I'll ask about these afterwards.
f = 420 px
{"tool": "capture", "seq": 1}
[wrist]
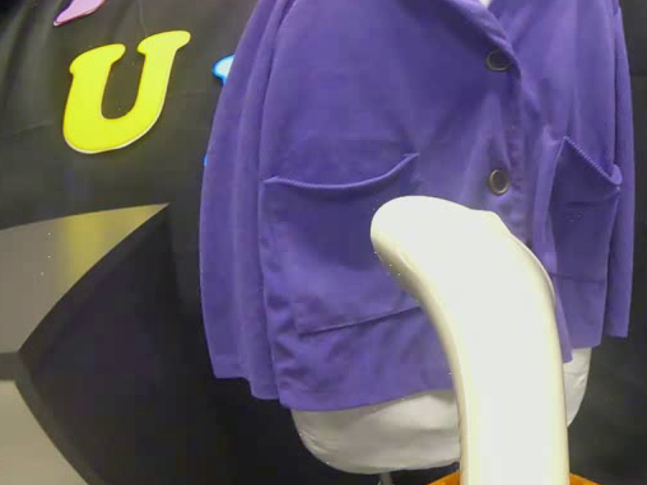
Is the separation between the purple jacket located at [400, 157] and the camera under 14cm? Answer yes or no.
No
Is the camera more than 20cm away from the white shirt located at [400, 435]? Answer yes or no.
Yes
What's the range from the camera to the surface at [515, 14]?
Roughly 30.4cm
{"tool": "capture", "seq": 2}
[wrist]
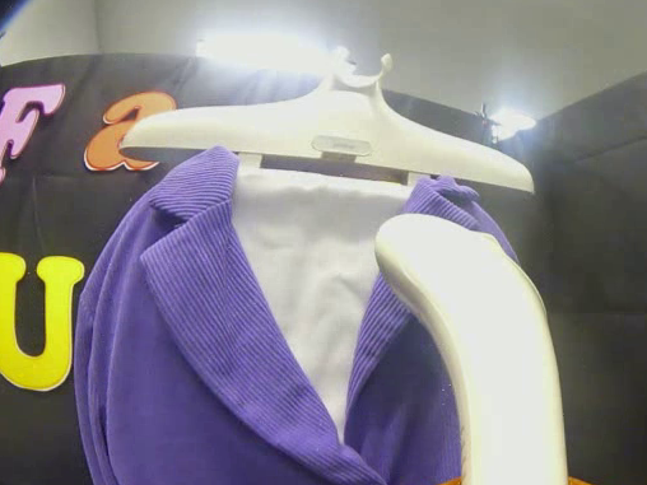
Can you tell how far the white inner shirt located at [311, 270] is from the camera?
Roughly 29.1cm
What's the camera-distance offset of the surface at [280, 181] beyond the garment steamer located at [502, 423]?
Roughly 21.0cm
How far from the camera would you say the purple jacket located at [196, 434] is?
Roughly 23.0cm
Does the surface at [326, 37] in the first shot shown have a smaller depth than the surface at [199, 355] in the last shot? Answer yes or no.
No
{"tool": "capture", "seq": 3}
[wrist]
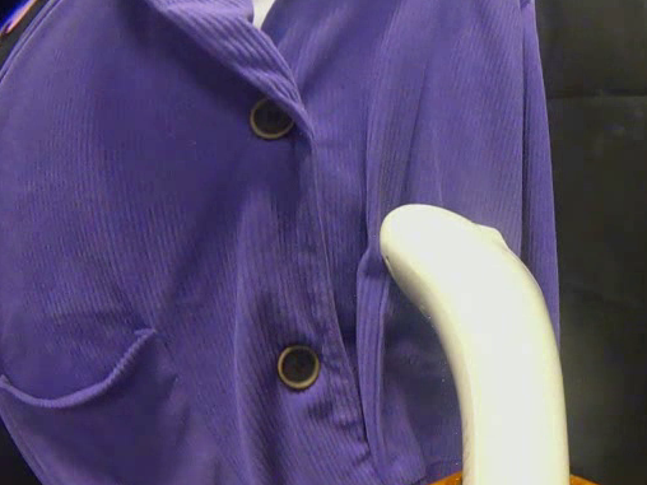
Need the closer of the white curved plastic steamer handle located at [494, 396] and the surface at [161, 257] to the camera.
The white curved plastic steamer handle located at [494, 396]
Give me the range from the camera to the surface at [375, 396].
Roughly 16.5cm
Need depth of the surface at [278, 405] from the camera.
Roughly 17.0cm
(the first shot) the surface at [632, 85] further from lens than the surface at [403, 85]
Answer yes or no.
Yes
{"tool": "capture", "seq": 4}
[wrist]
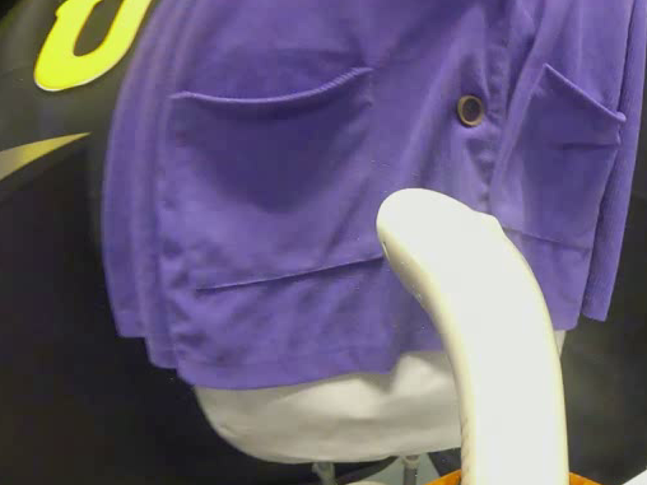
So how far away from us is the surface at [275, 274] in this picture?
Roughly 16.5cm
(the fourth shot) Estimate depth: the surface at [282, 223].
Roughly 16.5cm
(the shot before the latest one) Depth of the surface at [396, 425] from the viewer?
Roughly 17.0cm
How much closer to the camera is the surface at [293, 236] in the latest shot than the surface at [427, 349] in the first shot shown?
20.8cm
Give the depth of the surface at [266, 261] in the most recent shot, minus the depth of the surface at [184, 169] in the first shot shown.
-73.1cm
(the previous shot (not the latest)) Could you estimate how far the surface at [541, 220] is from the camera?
Roughly 20.0cm
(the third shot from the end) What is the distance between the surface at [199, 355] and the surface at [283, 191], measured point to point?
Roughly 14.1cm
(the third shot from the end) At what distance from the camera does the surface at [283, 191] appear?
Roughly 30.4cm
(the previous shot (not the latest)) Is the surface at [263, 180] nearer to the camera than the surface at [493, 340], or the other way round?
The surface at [493, 340]
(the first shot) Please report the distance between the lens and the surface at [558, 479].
Roughly 7.9cm
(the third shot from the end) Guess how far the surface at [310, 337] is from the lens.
Roughly 27.1cm
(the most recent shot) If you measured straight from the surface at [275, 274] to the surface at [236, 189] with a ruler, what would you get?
Roughly 4.1cm
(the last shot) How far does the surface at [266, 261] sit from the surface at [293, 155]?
Roughly 4.6cm
